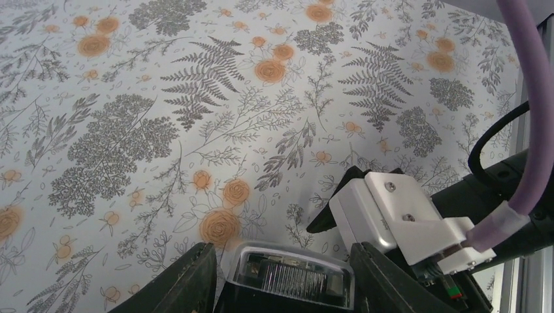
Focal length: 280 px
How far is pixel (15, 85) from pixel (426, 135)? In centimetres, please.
50 cm
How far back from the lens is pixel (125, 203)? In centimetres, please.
28 cm
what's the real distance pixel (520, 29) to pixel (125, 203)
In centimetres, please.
31 cm
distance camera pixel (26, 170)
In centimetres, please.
29 cm
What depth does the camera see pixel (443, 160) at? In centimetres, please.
34 cm
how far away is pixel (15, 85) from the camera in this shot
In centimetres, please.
34 cm
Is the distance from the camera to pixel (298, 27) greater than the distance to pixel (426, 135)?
yep
